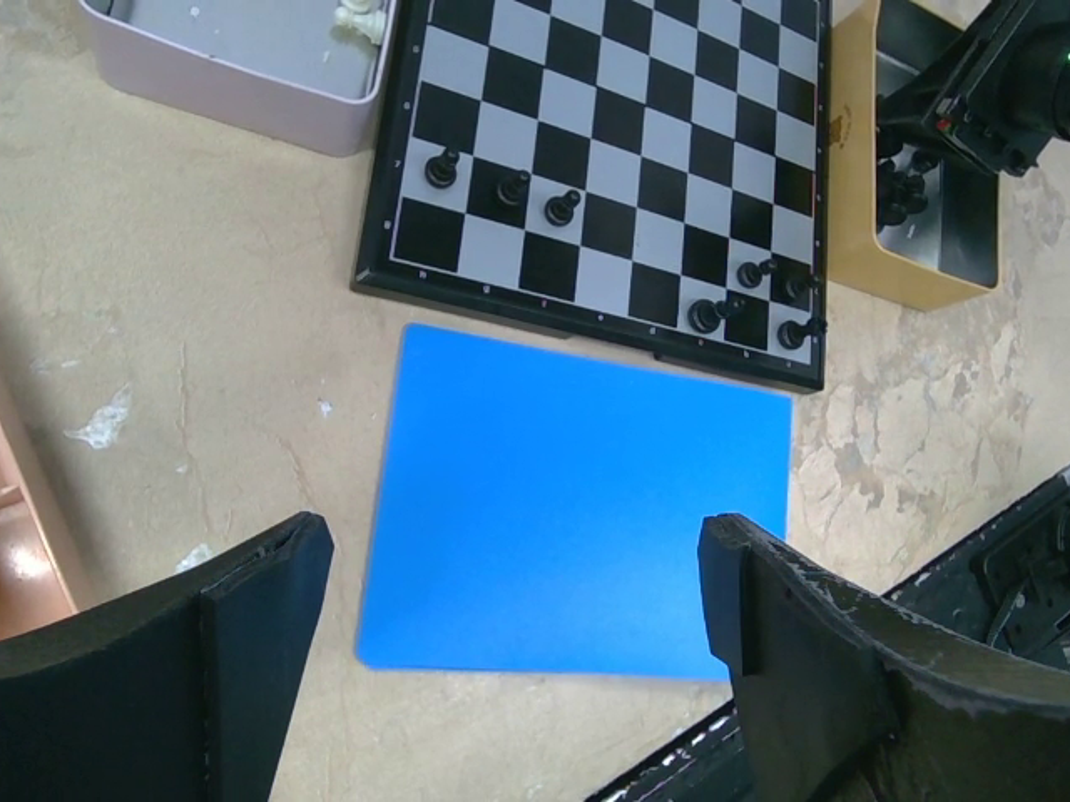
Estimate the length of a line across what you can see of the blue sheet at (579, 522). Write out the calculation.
Actual size: about 15.8 cm
Endpoints: (557, 671), (604, 362)
Size in pixels = sqrt((604 - 557)^2 + (671 - 362)^2) = 313 px
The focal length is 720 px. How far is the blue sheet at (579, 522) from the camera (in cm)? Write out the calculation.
Distance = focal length * actual size / size in pixels = 720 * 15.8 / 313 = 36.3 cm
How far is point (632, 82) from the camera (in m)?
0.41
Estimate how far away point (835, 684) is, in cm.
8.6
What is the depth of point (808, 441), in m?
0.45
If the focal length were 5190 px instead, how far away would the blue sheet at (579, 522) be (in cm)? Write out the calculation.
Distance = focal length * actual size / size in pixels = 5190 * 15.8 / 313 = 262.0 cm
